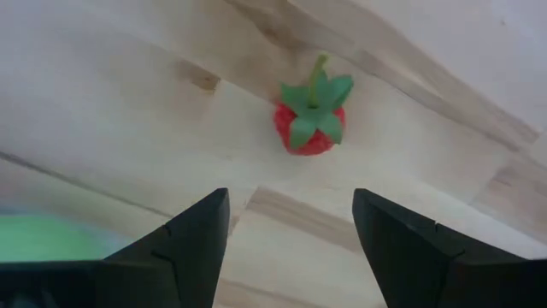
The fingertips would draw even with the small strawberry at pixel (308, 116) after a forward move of 1.9 cm.
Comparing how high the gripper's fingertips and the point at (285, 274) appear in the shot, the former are higher.
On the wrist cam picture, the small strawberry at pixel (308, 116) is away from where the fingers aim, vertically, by 2.9 cm up.
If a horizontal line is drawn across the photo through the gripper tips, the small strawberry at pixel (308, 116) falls above it.
